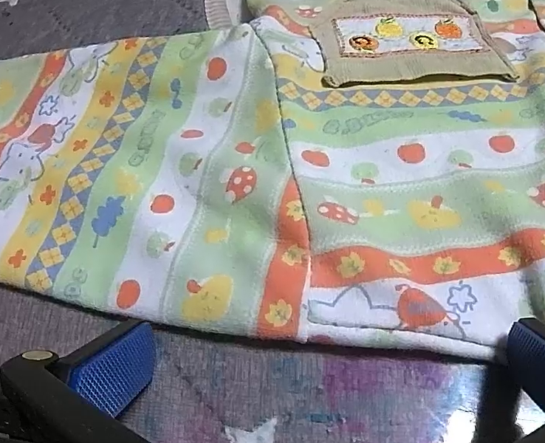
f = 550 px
1. From this vantage point, how far off is point (246, 58)? I need it in metres. Just the number.
0.207
2. Does point (440, 153) appear deeper in the image than point (372, 378)?
Yes.
3. How far off is point (48, 64) from whoever took this picture? I need it in metres. Just the number.
0.226
4. Give me the range from the camera to point (32, 340). I need it in metres. Just the number.
0.161
5. Which is closer to the camera if you compare point (319, 24) and point (292, 214)?
point (292, 214)
6. Give me the direct distance from point (440, 153) to point (319, 24). I need it in metres. Just the number.
0.092
7. How far do you reckon point (48, 64) is from point (246, 58)? I need it in metres. Just the number.
0.093
